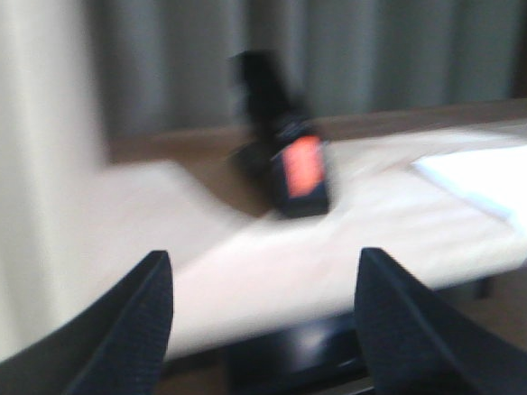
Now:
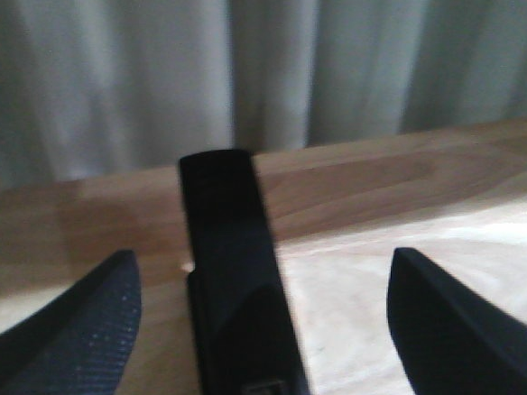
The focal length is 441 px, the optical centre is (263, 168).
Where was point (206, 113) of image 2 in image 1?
[229, 110]
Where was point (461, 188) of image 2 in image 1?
[402, 121]
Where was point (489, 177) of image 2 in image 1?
[420, 118]
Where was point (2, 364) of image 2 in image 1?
on the gripper
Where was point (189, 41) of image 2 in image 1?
[219, 61]
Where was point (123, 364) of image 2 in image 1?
on the gripper
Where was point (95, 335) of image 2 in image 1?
on the gripper
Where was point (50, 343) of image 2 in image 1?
on the gripper
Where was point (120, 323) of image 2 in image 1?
on the gripper
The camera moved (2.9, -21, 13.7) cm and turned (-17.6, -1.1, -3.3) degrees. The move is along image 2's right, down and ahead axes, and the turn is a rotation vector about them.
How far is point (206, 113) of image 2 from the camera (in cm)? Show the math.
Same point in image 1: (229, 110)
Lens distortion: small
Corrected for the turn = (229, 110) rotated by (17.6, 1.1, 3.3) degrees = (243, -40)
Disparity in y = -40 - 113 = -153 px
Pixels from centre = -40 - 168 = -208 px
Depth = (focal length * move down - pixels from centre * move ahead) / disparity = (441 * (-21) - (-208) * 13.7) / (-153) = (-9261 - (-2849.6)) / (-153) = -6411.4 / (-153) = 41.9 cm
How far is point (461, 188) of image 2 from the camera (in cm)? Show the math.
Same point in image 1: (402, 121)
Lens distortion: small
Corrected for the turn = (402, 121) rotated by (17.6, 1.1, 3.3) degrees = (430, -17)
Disparity in y = -17 - 188 = -205 px
Pixels from centre = -17 - 168 = -185 px
Depth = (focal length * move down - pixels from centre * move ahead) / disparity = (441 * (-21) - (-185) * 13.7) / (-205) = (-9261 - (-2534.5)) / (-205) = -6726.5 / (-205) = 32.8 cm
